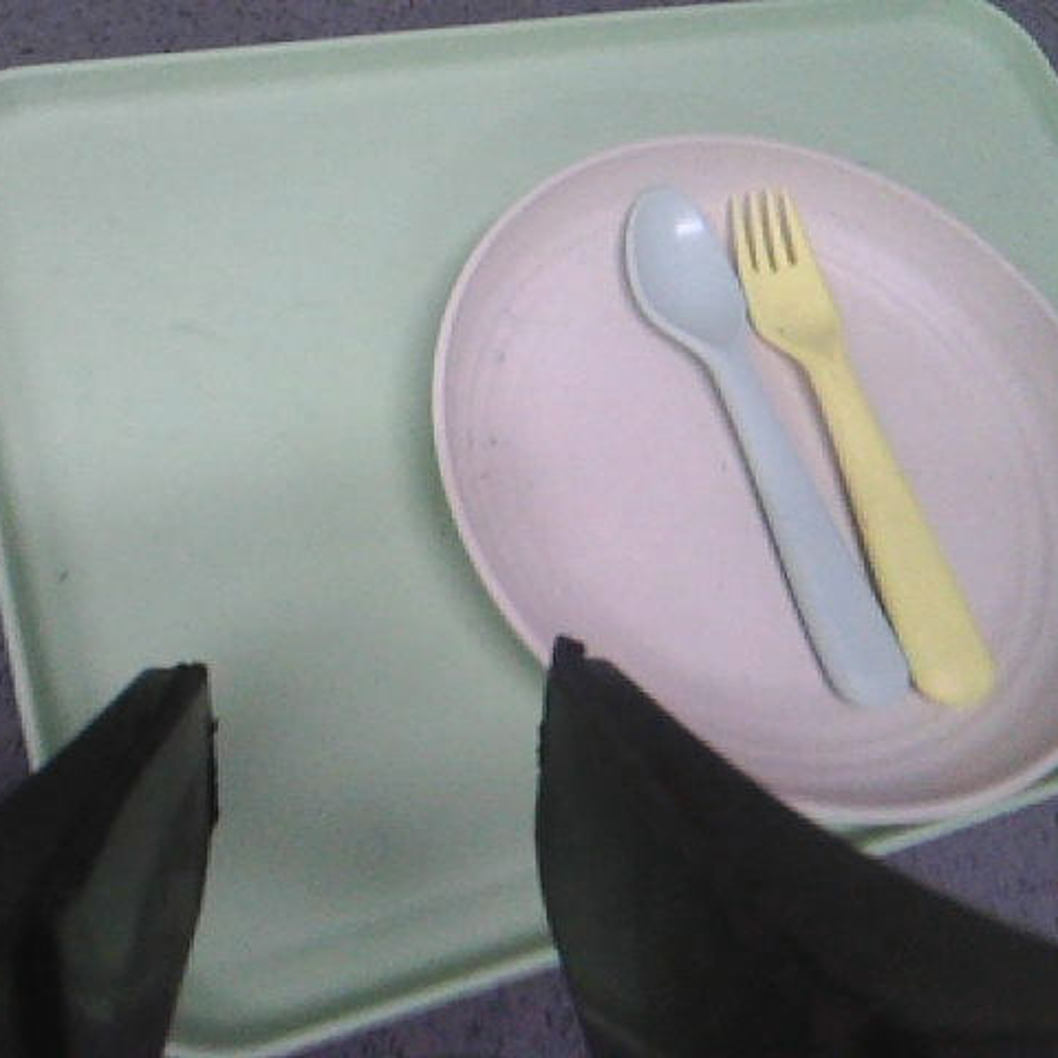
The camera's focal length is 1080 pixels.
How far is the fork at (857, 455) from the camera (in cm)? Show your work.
True span ≈ 15.7 cm
Endpoints: (744, 197), (966, 704)
Span in pixels = √((966 − 744)² + (704 − 197)²) = 553 px
Distance from the camera = focal length × true span / span in pixels = 1080 × 15.7 / 553 = 30.7 cm
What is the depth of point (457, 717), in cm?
26.8
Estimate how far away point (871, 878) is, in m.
0.07
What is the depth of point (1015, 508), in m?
0.31
